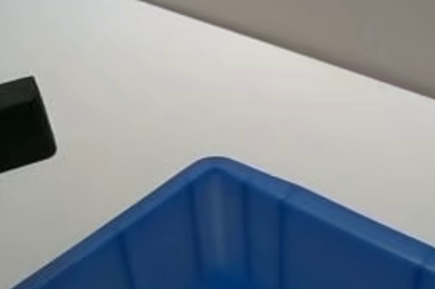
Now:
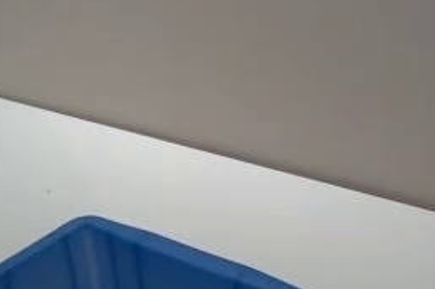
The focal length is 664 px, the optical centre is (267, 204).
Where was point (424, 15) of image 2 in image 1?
out of view
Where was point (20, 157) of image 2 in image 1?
[112, 60]
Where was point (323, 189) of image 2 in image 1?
out of view
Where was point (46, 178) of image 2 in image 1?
[142, 90]
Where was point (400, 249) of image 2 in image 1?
out of view
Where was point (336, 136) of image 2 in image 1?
out of view
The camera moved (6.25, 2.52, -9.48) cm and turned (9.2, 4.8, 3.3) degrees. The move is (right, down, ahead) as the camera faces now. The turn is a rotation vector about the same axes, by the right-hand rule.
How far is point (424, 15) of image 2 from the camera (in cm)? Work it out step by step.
In image 1: out of view, so can't triangulate
Depth by eye ≈ 50.6 cm
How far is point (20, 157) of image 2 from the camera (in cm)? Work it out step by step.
In image 1: (112, 60)
Lens distortion: small
Without the rotation = (112, 60) rotated by (-9.2, -4.8, -3.3) degrees = (51, 177)
Shift in x = 51 - 20 = 31 px
Pixels from centre = 51 - 267 = -216 px
Depth = (focal length · move right - pixels from centre · move ahead) / shift = (664 · 6.25 - (-216) · (-9.48)) / 31 = (4150 - 2047.68) / 31 = 2102.32 / 31 = 67.8 cm
